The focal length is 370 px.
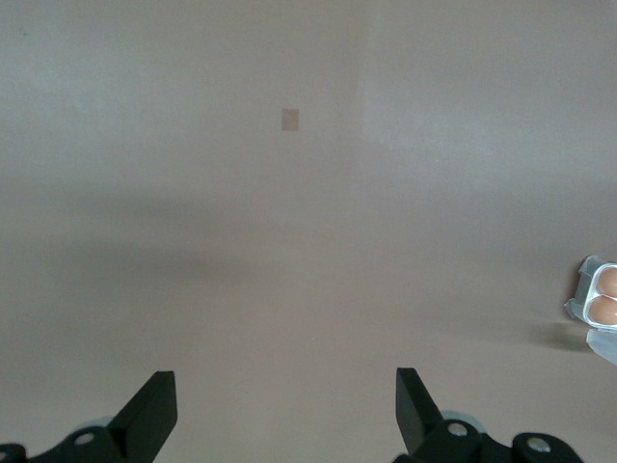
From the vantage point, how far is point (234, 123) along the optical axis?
525mm

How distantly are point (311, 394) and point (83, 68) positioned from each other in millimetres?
588

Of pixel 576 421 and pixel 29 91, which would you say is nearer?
pixel 29 91

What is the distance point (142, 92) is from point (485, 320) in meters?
0.616

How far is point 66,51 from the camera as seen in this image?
19.81 inches

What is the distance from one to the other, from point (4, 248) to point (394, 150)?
1.949 ft

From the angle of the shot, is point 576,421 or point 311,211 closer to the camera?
point 311,211

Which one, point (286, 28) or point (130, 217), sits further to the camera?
point (130, 217)

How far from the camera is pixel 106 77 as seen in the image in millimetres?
510

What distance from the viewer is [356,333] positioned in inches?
23.20

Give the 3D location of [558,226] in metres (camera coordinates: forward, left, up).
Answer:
(0.566, -0.377, 0.015)

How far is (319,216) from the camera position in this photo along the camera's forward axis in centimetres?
55.3

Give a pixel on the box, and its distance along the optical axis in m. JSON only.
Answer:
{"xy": [600, 307], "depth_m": 0.547}

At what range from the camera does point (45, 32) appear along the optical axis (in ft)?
1.636

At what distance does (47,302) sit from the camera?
568mm

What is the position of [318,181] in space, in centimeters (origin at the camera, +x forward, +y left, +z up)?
(54.3, -1.0, 7.8)

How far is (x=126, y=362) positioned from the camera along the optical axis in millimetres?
589
